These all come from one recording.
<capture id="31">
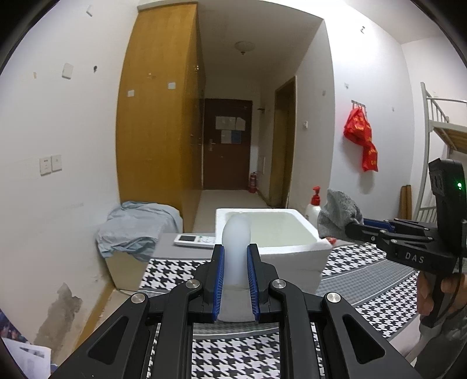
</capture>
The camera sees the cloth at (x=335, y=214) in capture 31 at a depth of 18.9 centimeters.
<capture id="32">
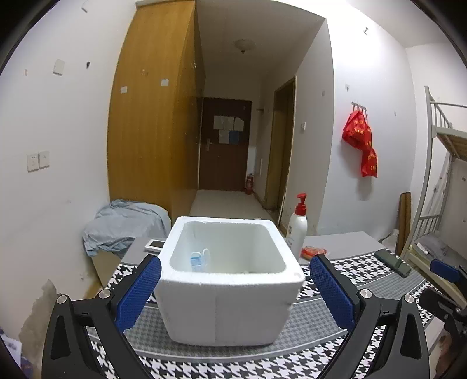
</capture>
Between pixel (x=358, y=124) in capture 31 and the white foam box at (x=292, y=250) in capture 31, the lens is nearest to the white foam box at (x=292, y=250) in capture 31.
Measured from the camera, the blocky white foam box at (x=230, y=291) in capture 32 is 17.7 centimeters away.
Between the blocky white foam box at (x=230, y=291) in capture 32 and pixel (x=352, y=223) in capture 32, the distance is 182.2 centimeters.
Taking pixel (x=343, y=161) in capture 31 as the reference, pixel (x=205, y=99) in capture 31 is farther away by 202.1 centimeters.
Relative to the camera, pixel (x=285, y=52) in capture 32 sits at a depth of 186.1 centimeters.
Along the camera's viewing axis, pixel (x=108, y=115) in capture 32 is 108.6 centimeters out.
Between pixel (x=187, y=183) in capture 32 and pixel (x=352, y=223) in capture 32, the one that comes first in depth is pixel (x=352, y=223) in capture 32.
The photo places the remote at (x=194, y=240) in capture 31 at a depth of 52.8 centimeters.
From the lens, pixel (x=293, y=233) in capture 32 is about 42.2 centimeters away.
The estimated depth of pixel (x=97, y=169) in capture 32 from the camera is 108.4 centimeters.
